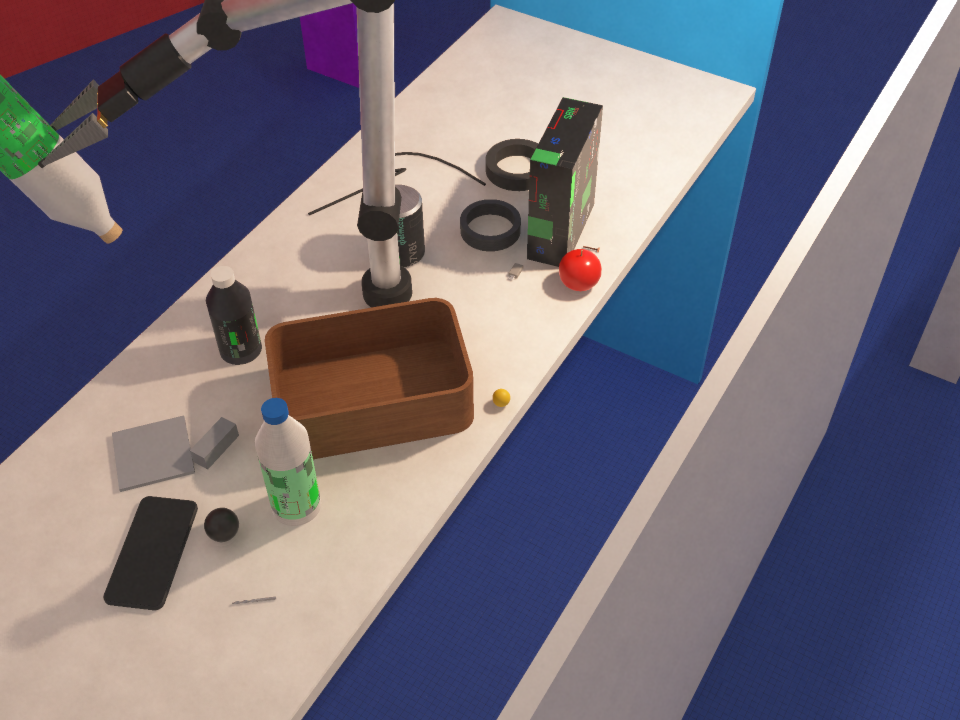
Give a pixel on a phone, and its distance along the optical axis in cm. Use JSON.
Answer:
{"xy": [151, 553], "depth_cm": 139.6}

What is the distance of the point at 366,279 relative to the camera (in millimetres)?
1671

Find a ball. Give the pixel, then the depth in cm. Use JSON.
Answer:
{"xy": [501, 397], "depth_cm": 153.7}

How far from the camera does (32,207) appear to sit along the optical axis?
3.08 meters

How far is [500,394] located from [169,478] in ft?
1.48

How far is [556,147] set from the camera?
1.62 m

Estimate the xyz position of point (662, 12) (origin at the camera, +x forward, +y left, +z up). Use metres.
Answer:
(2.034, -0.328, 0.625)

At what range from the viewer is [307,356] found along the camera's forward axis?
5.239 feet

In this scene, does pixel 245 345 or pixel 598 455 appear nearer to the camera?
pixel 245 345

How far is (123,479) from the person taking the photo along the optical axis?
147.2 centimetres

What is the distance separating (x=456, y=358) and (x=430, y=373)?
0.04 m

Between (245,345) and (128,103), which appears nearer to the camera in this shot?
(128,103)

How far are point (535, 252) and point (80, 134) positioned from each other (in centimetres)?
67.1

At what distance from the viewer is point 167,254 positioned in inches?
116.39

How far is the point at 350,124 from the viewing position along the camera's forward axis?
10.874 feet

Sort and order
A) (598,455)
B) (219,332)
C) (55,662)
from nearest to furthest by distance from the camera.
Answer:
(55,662) → (219,332) → (598,455)

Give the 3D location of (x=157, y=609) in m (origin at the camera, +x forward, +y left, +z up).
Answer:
(1.352, 0.386, -0.298)

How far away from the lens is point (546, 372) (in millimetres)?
1598

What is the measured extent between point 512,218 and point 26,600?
897 millimetres
